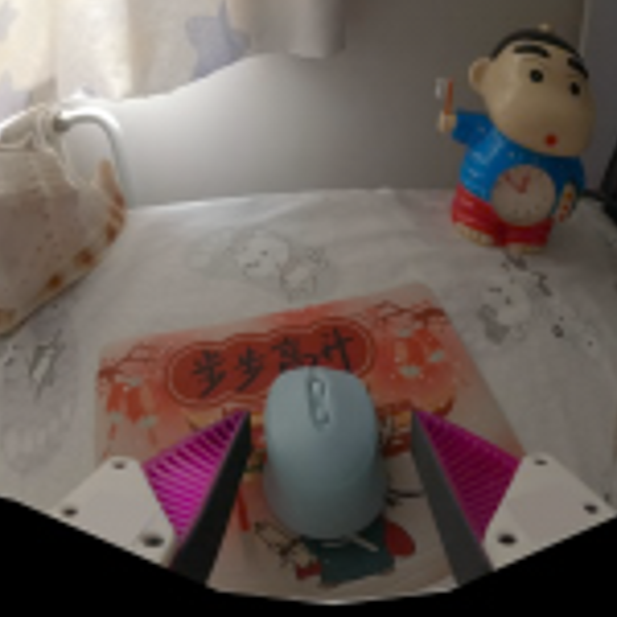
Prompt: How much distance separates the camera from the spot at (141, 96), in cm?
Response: 35.7 cm.

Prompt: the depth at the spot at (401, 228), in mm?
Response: 335 mm.

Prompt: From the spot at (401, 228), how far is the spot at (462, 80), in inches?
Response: 13.3 in.

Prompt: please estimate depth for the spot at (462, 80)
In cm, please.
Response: 44.6 cm.

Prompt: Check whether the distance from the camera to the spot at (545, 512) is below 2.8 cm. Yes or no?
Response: No.

